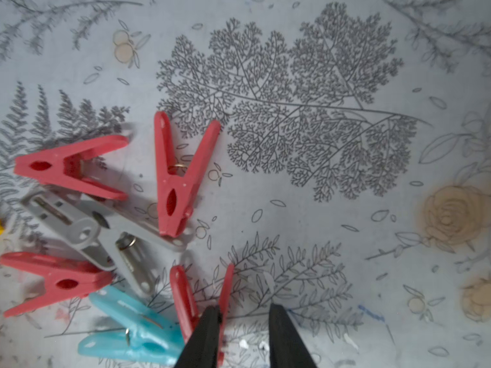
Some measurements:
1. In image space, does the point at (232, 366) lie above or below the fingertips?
Below.
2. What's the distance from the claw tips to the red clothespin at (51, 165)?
119 millimetres.
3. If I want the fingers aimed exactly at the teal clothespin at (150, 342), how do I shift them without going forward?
45 millimetres left / 17 millimetres down.
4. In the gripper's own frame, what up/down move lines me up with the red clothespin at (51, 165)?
50 millimetres up.
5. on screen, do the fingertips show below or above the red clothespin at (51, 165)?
Below.
